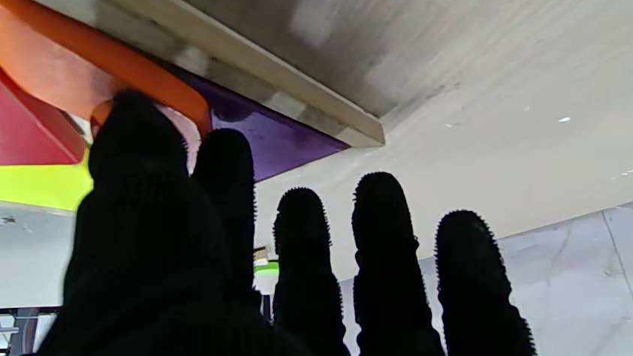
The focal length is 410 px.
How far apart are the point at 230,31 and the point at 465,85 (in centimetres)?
8.7

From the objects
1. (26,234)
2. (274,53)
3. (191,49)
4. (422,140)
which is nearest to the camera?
(191,49)

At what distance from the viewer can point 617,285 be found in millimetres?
415

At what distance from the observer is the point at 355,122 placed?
14.6cm

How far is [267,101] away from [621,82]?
134 mm

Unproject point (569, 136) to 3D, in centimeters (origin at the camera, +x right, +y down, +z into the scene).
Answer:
(12.4, -2.1, 19.8)

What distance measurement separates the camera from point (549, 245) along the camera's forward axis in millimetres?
479

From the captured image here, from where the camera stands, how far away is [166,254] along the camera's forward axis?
0.207 feet

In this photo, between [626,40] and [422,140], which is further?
[422,140]

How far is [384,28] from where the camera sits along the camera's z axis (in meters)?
0.11

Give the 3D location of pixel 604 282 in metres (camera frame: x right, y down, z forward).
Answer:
(0.298, 0.107, 0.426)

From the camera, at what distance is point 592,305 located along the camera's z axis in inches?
17.14

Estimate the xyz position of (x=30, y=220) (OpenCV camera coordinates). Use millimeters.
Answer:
(-178, 26, 257)

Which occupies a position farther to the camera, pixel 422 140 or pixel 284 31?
pixel 422 140

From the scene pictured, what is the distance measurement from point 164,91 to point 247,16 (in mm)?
29

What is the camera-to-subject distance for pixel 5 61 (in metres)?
0.09

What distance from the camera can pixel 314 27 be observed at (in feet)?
0.36

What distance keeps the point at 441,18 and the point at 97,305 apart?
104mm

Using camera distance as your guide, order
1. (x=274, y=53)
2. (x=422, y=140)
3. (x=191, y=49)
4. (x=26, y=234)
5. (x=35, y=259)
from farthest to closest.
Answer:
(x=35, y=259) → (x=26, y=234) → (x=422, y=140) → (x=274, y=53) → (x=191, y=49)

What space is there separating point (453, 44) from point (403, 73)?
0.02m

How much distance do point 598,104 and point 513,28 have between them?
0.258ft

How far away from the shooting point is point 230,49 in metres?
0.11
